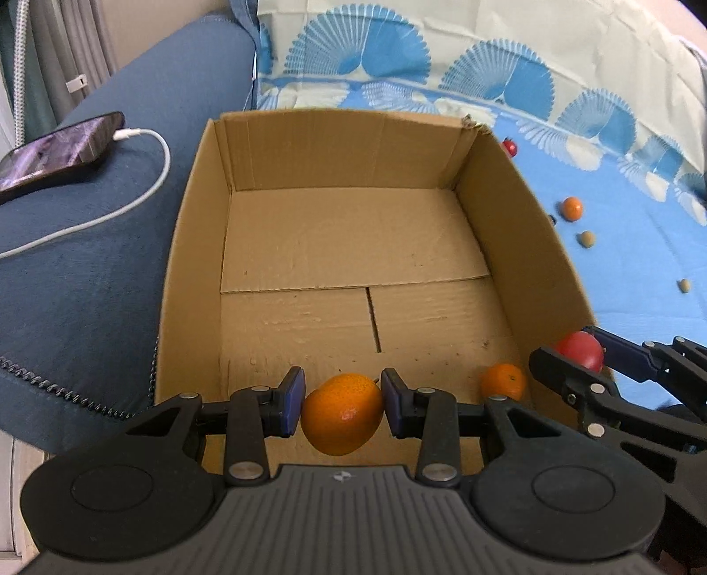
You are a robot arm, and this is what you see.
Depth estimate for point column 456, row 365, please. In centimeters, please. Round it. around 27 centimeters
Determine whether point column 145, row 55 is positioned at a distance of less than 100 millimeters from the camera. nope
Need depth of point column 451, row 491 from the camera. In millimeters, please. around 53 millimeters
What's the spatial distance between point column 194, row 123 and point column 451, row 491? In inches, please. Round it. around 14 inches
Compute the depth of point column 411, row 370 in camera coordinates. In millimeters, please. around 269 millimeters
